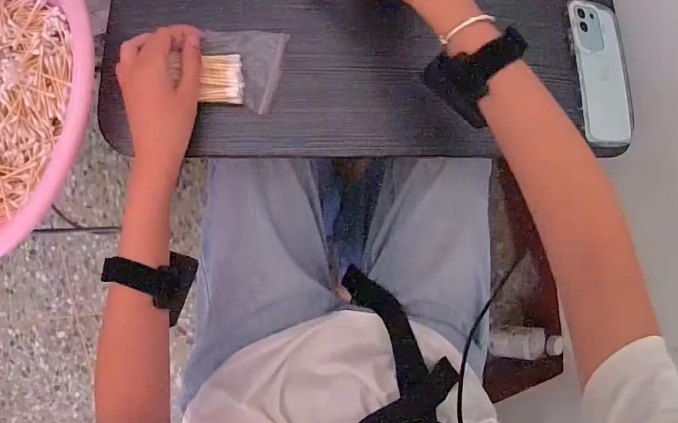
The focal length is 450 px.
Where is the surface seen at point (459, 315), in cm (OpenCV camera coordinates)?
(13.8, 12.0, 48.6)

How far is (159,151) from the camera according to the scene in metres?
0.331

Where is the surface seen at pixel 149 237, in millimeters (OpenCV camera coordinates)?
(-149, 23, 330)

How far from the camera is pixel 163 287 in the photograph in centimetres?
33.8

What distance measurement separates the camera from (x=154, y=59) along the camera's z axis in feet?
1.078

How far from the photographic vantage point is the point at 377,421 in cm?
37.2

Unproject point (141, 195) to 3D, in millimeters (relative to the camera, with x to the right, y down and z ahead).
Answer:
(-157, -10, 330)

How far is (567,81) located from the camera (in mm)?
419

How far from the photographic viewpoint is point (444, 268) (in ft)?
1.600

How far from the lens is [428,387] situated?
1.332 feet

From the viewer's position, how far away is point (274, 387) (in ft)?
1.316

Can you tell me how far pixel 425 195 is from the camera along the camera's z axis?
0.499 m
